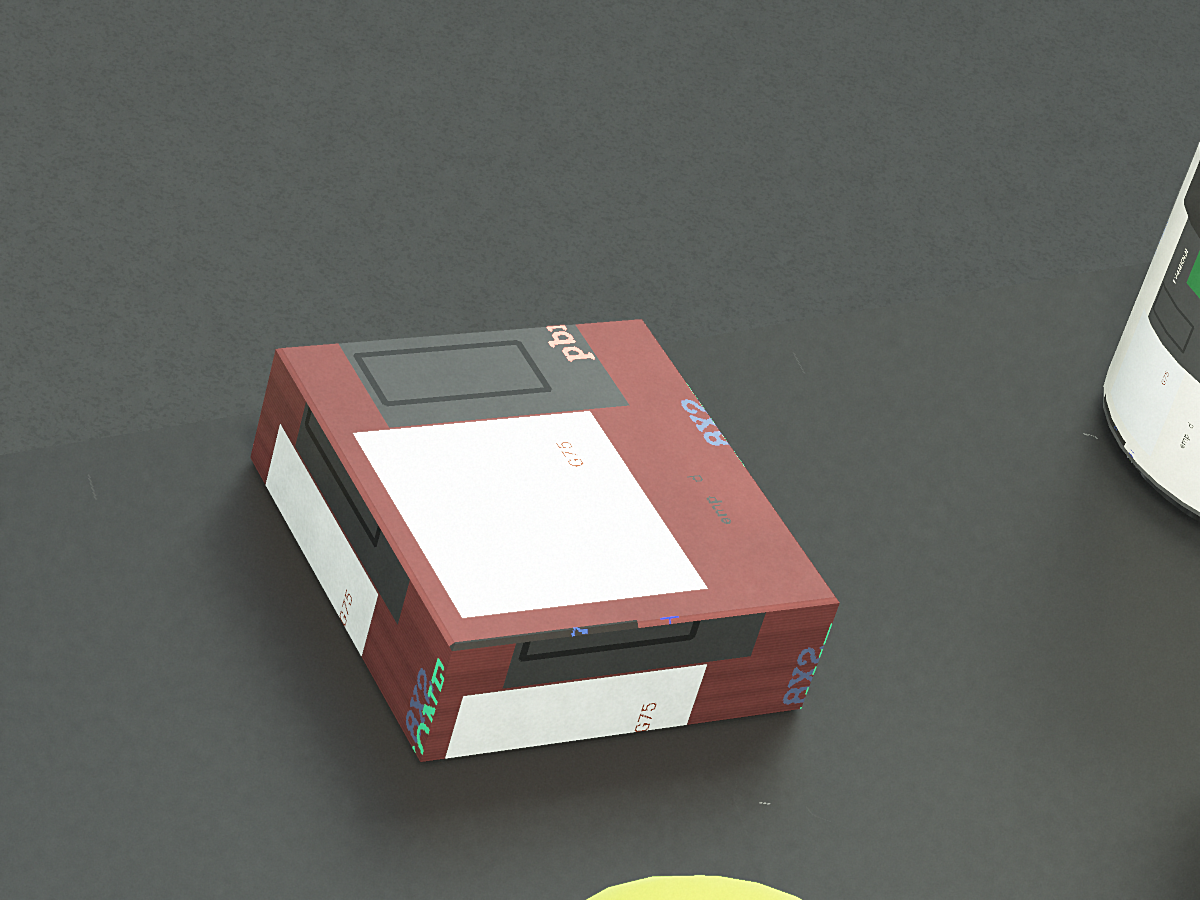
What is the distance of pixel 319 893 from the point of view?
599mm

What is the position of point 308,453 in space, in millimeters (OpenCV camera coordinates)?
(-52, 1, 659)

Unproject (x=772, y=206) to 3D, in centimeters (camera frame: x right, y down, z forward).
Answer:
(10.2, -14.4, 219.9)

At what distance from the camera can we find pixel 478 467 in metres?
0.653

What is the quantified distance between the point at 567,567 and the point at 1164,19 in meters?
1.932

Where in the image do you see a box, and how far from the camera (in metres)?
(537, 536), 0.642 metres

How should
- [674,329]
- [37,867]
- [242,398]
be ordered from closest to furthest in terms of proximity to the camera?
1. [37,867]
2. [242,398]
3. [674,329]

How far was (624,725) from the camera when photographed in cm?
64.6

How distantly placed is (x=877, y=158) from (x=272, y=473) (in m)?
1.624

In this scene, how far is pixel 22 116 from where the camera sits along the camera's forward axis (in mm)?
2085

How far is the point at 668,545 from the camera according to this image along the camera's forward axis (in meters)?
0.649

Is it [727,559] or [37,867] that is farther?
[727,559]

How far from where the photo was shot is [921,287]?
2.169 meters

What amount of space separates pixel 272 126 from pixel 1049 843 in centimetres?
153.1

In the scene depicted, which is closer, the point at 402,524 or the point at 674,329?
the point at 402,524

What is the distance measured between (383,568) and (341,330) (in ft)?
4.489

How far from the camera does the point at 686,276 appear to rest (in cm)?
211.8

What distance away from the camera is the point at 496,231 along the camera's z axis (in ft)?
6.916
